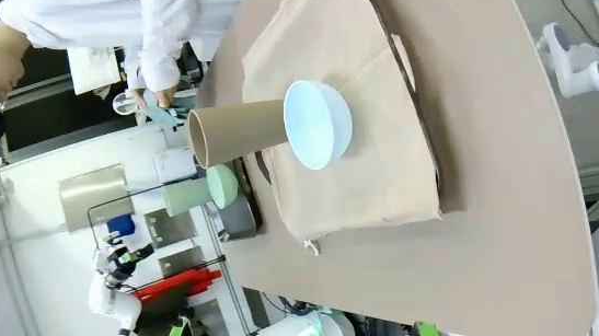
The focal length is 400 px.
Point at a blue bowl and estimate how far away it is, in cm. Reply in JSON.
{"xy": [320, 125], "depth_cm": 46.5}
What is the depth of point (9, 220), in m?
3.740
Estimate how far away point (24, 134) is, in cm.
394.4
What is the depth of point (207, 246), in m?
4.682
